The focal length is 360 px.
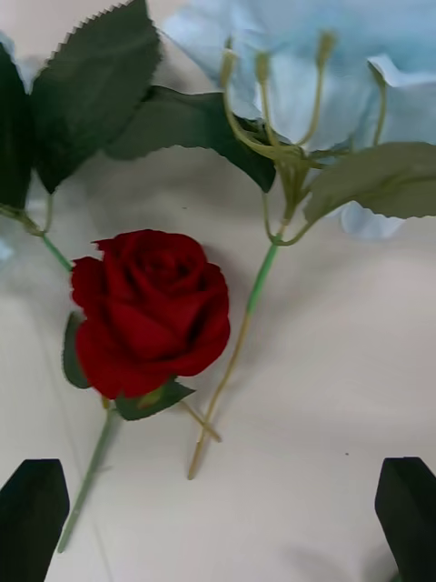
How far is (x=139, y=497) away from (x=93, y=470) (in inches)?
1.71

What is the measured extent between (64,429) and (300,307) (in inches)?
8.21

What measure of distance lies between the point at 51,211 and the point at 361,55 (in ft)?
0.658

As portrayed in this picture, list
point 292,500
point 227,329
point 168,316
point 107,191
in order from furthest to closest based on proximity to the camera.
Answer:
point 292,500, point 107,191, point 227,329, point 168,316

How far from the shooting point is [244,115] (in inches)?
7.43

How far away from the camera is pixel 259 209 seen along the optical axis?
0.209m

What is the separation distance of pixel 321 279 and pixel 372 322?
0.133 ft

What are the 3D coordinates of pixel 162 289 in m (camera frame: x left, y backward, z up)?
(0.024, -0.168, 0.001)

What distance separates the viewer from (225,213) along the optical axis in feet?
0.702

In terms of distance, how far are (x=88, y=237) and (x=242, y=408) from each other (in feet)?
0.509

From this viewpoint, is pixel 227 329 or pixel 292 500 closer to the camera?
pixel 227 329

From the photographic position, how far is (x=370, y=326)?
214mm

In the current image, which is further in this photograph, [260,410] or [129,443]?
[129,443]

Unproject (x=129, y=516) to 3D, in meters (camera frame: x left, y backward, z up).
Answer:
(0.070, -0.294, -0.186)

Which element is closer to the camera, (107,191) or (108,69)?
(108,69)

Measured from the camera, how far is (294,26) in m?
0.181

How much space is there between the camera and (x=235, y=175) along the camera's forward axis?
0.680 feet

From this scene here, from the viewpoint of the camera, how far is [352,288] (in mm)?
211

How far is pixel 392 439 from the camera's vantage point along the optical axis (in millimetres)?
231

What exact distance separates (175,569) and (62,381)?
190 millimetres

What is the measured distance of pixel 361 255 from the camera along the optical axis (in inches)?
8.07

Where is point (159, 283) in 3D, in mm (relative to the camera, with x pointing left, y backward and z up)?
(26, -170, 4)

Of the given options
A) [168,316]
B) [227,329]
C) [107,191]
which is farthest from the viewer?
[107,191]
